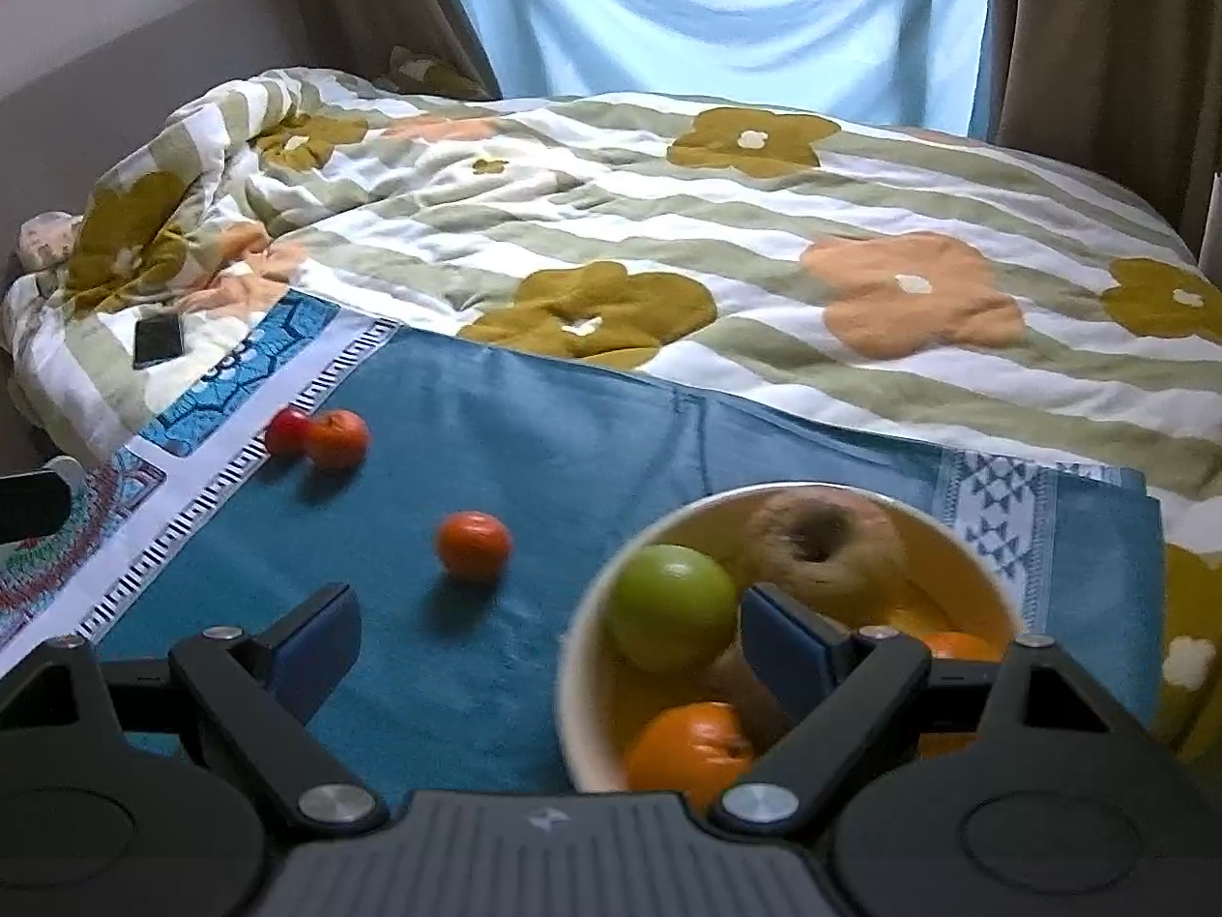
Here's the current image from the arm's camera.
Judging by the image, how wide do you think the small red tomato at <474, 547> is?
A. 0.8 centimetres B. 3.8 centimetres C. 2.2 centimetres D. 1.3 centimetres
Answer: B
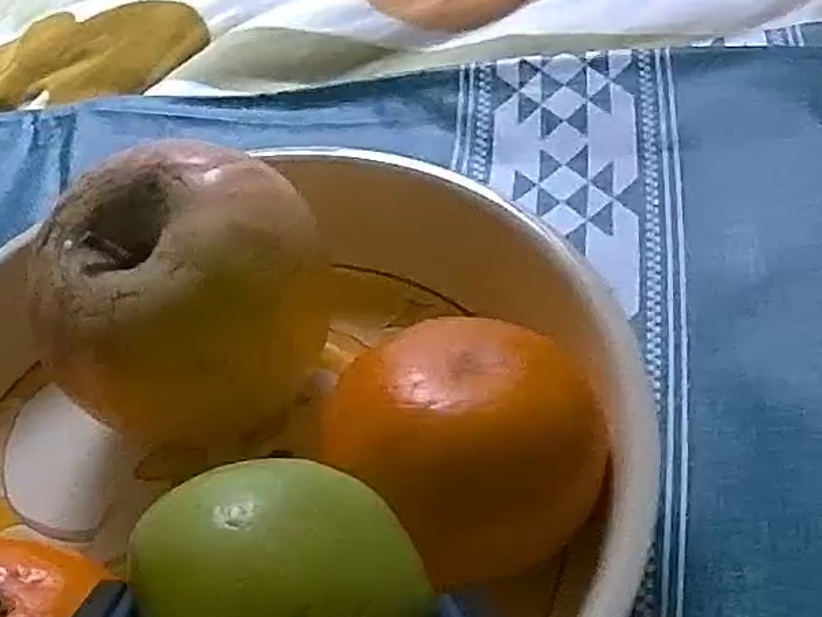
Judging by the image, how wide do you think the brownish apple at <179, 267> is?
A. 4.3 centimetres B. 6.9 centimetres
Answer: B
